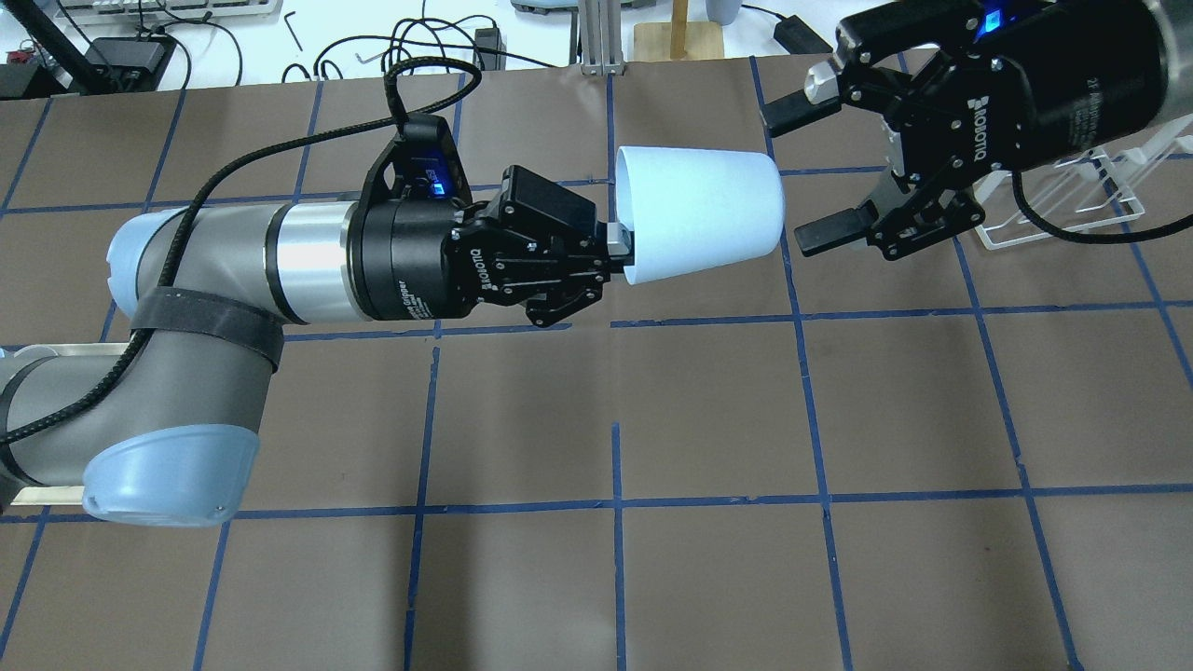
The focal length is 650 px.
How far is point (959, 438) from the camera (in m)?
0.797
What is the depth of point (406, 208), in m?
0.385
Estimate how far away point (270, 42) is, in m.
1.264
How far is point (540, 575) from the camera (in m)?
0.757
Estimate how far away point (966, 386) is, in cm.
82.6
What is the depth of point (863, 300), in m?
0.874
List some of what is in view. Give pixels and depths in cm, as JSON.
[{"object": "black allen key", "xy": [289, 26], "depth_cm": 128.1}, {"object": "black power brick", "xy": [124, 54], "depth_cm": 122.9}, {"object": "blue cup on desk", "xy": [721, 12], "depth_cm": 117.9}, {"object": "black coiled cable", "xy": [411, 32], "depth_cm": 122.0}, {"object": "aluminium frame post", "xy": [601, 20], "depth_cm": 97.3}, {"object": "wooden mug tree stand", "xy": [680, 38], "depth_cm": 114.6}]
